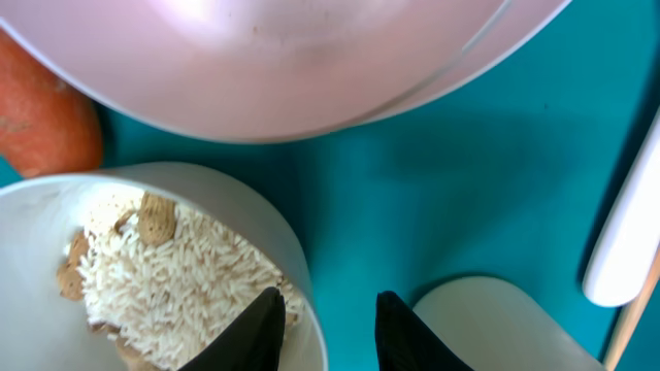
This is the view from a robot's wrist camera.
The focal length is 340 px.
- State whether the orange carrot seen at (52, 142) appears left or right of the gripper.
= left
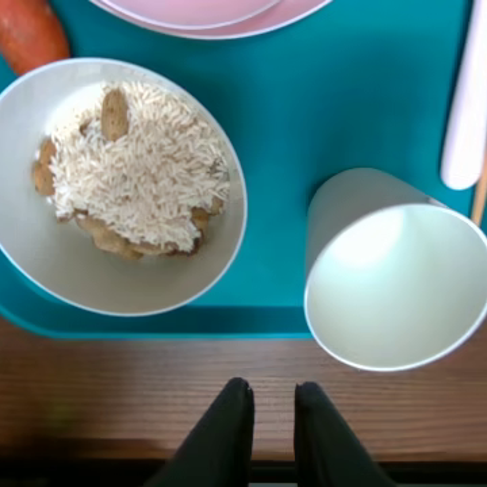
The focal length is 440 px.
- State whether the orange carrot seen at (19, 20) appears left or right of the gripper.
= left
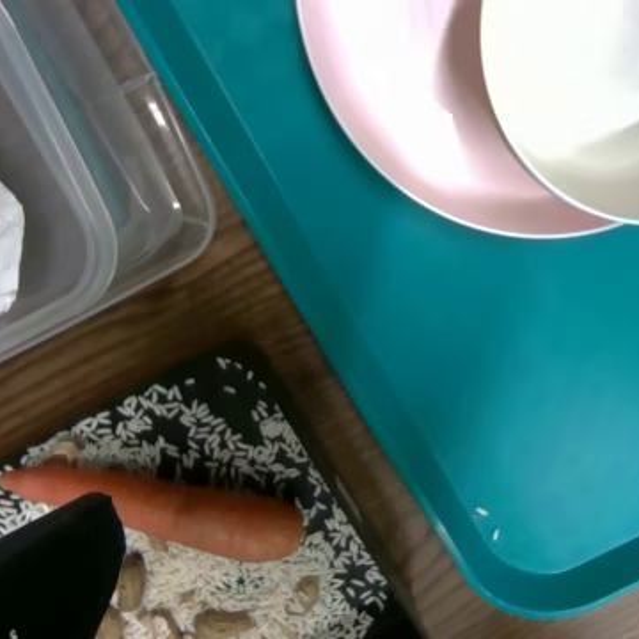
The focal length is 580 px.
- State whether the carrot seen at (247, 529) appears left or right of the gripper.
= left
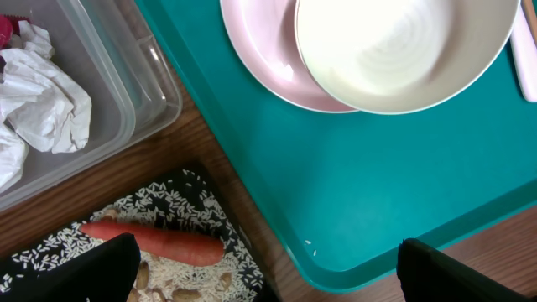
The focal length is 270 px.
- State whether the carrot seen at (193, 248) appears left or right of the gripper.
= left
